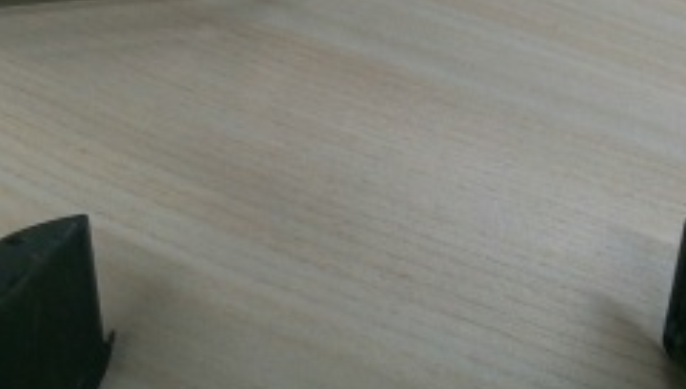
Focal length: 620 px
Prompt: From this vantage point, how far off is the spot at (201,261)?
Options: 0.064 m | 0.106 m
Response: 0.106 m

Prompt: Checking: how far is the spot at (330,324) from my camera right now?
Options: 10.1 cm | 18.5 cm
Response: 10.1 cm

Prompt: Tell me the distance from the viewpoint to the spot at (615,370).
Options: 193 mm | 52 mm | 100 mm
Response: 100 mm

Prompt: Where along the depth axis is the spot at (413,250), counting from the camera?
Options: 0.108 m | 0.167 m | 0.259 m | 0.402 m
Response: 0.108 m

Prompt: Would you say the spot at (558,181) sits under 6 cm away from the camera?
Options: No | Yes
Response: No

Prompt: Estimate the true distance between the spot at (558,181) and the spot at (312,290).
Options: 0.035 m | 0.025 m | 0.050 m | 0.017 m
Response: 0.050 m

